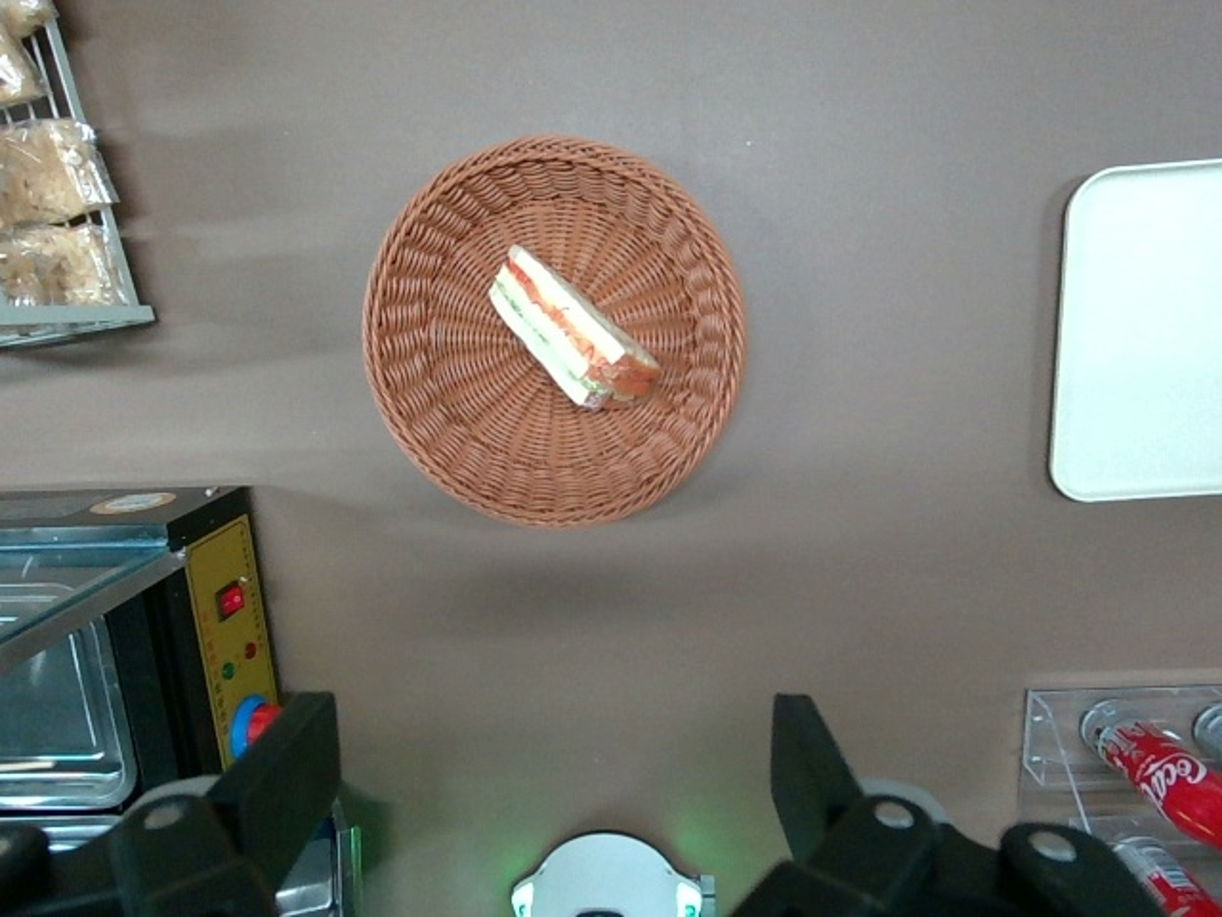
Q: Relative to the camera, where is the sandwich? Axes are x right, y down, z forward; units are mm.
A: (-32, -96, 520)
